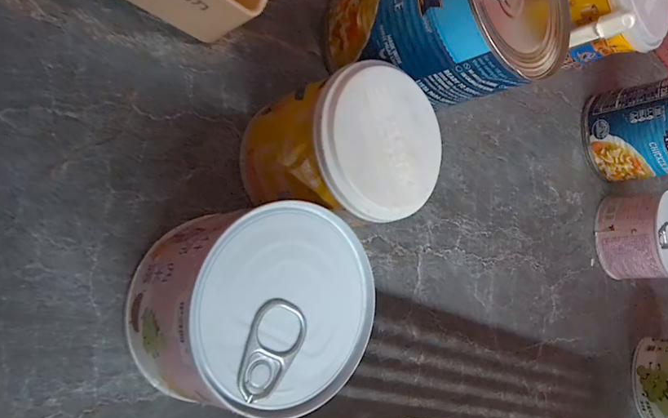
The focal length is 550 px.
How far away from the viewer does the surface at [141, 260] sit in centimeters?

26.1 centimetres.

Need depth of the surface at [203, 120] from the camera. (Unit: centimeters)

28.1 centimetres.

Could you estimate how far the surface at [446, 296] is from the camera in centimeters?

35.5 centimetres.

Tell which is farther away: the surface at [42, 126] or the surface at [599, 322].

The surface at [599, 322].

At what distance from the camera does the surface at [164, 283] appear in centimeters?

23.0 centimetres.

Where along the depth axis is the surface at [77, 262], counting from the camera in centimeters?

24.9 centimetres.

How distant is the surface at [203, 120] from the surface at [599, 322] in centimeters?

36.9 centimetres.

